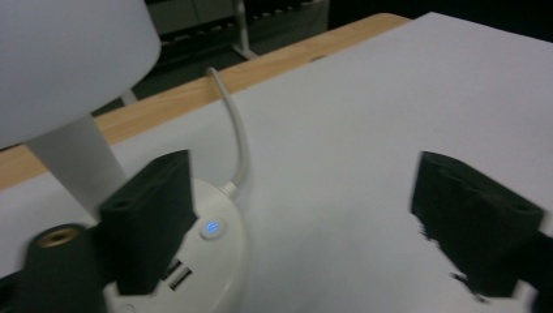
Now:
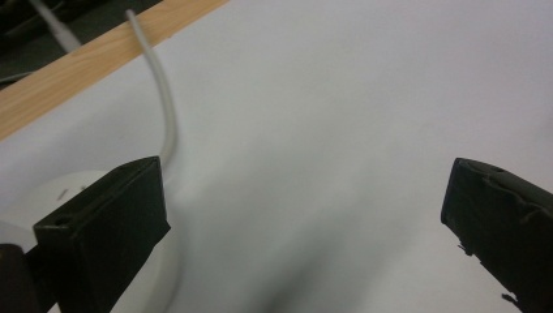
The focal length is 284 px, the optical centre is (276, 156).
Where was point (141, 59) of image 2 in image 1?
[219, 103]
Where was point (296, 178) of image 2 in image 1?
[357, 208]
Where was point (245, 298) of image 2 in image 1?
[310, 310]
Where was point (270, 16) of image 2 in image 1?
[330, 81]
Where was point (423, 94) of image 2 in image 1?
[470, 152]
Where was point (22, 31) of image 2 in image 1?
hidden
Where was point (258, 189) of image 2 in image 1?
[322, 215]
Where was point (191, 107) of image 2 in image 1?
[261, 142]
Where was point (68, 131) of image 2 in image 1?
[154, 149]
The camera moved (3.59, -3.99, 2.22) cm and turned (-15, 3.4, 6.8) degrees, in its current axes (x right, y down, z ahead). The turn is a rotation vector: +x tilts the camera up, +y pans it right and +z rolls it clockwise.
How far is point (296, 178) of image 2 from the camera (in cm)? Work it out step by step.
Match in image 1: (357, 208)
Lens distortion: small
Without the rotation = (357, 208) rotated by (15, -3.4, -6.8) degrees = (339, 124)
Shift in y = 124 - 178 = -54 px
Pixels from centre = 124 - 156 = -32 px
Depth = (focal length * move down - pixels from centre * move ahead) / shift = (284 * (-3.99) - (-32) * 2.22) / (-54) = (-1133.16 - (-71.04)) / (-54) = -1062.12 / (-54) = 19.7 cm
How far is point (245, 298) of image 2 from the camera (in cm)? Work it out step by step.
Match in image 1: (310, 310)
Lens distortion: small
Without the rotation = (310, 310) rotated by (15, -3.4, -6.8) degrees = (303, 220)
Shift in y = 220 - 298 = -78 px
Pixels from centre = 220 - 156 = 64 px
Depth = (focal length * move down - pixels from centre * move ahead) / shift = (284 * (-3.99) - 64 * 2.22) / (-78) = (-1133.16 - 142.08) / (-78) = -1275.24 / (-78) = 16.3 cm
